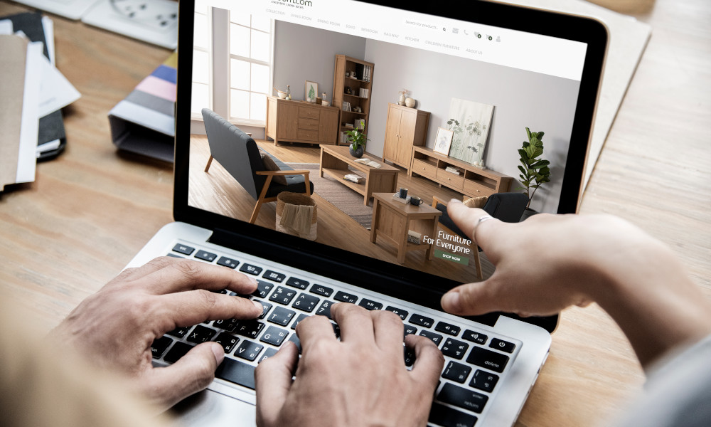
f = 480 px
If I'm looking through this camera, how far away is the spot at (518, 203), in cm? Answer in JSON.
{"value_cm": 32.2}
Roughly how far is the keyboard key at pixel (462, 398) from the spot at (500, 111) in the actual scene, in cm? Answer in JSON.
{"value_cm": 19.1}
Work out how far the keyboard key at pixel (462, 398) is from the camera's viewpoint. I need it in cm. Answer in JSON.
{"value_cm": 28.8}
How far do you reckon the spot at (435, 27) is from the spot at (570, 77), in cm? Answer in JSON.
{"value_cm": 9.7}
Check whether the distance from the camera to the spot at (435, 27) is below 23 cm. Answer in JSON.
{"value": false}
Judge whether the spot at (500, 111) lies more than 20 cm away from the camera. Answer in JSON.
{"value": true}
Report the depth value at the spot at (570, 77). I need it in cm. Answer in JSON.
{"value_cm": 30.9}
